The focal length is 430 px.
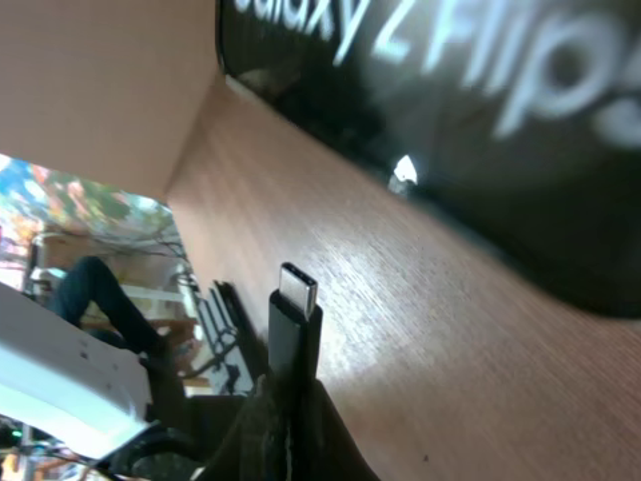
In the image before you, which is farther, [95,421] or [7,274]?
[7,274]

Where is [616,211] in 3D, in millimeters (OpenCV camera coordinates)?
(162, -16, 245)

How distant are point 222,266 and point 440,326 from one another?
348mm

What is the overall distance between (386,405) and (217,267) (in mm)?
338

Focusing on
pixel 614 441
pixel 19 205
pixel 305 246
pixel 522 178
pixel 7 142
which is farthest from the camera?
pixel 19 205

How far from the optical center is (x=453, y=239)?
1.053 feet

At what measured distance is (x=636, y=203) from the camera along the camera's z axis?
0.785 feet

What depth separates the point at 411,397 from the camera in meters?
0.32

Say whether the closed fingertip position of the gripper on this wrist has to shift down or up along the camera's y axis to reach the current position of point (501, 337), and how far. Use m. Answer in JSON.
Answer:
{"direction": "down", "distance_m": 0.027}

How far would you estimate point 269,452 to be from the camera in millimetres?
62

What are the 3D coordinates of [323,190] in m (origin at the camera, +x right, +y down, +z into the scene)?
(0.003, -0.052, 0.450)

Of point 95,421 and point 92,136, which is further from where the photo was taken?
point 92,136

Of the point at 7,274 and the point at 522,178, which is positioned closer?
the point at 522,178

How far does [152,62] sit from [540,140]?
640mm

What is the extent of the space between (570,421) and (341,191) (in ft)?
0.87

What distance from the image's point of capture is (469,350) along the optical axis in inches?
11.57

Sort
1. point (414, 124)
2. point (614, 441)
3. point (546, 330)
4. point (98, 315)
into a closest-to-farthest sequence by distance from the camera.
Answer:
point (614, 441) < point (546, 330) < point (414, 124) < point (98, 315)

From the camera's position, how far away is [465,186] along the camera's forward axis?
323mm

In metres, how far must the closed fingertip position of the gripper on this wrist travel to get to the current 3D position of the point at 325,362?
0.31

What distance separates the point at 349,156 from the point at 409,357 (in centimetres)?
20.2

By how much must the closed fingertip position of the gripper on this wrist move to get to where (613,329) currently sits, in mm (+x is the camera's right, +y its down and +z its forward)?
(160, 12, 141)

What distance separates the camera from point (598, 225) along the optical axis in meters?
0.25

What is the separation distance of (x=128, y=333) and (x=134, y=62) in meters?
1.39

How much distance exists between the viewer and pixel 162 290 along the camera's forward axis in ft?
8.65

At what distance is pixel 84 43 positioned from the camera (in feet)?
2.14

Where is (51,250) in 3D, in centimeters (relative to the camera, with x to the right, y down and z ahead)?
(-142.2, 5.3, 220.2)

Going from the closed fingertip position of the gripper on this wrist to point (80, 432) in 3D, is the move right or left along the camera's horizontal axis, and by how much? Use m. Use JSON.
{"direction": "left", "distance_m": 0.155}
